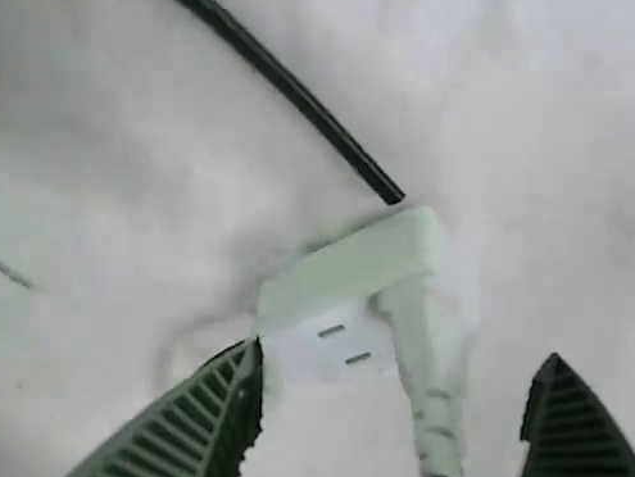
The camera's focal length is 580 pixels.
Q1. How far is the white outlet socket at (329, 319) from me, looking through this camera? Round it. Reply in plain English.
A1. The distance from the camera to the white outlet socket at (329, 319) is 0.14 m.

Q2. depth from camera for the spot at (393, 1)
Round it. Reply in plain English.
A2. The camera is separated from the spot at (393, 1) by 0.12 m.

Q3. I want to know how far the spot at (257, 300) is from the camera. Round it. Reply in plain English.
A3. Judging by eye, the spot at (257, 300) is 0.17 m from the camera.

